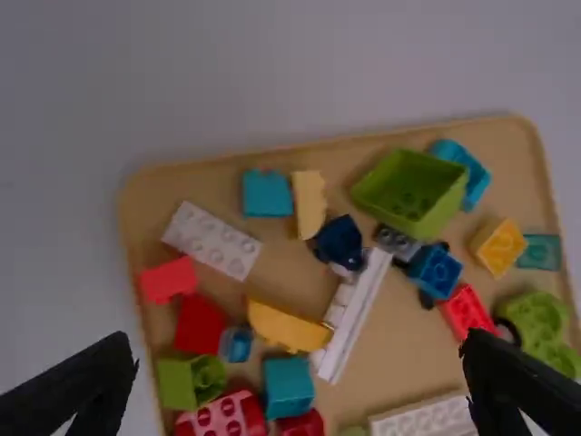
To drag a selection box from the center of the curved yellow block at [289, 328] to the center of the small yellow block at [498, 246] in top-origin pixel coordinates, would the y displacement be negative or positive? Negative
If I drag the small yellow block at [498, 246] straight away from the pale yellow block at [309, 203], which way does it move in the image, right or left? Right
Of the small yellow block at [498, 246] or the pale yellow block at [309, 203], which would a right-moving sweep hit last? The small yellow block
